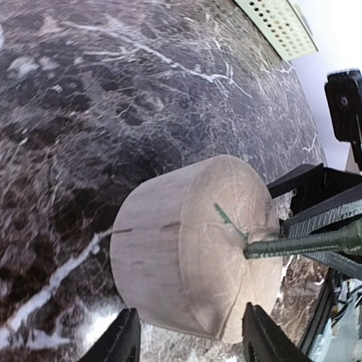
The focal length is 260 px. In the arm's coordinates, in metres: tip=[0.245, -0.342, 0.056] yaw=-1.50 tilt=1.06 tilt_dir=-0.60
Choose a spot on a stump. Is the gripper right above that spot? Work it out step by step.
Stump: at (185, 249)
Spot straight below the gripper: (192, 319)
Gap right in the image ≈ -0.009 m
Gap up in the image ≈ 0.028 m
Image right, in the arm's axes = (cos(yaw), sin(yaw)) = (cos(-1.50), sin(-1.50)) = (0.071, -0.997)
Image up, in the arm's axes = (-sin(yaw), cos(yaw)) = (0.997, 0.071)
Move = gap right × image right + gap up × image up = -0.009 × (0.071, -0.997) + 0.028 × (0.997, 0.071) = (0.027, 0.011) m
Target = tip + move = (0.245, -0.342) + (0.027, 0.011) = (0.272, -0.331) m
Length of the move = √(0.027² + 0.011²) = 0.029 m
Lined up (within 0.02 m)? 0.029 ≥ 0.02, so no
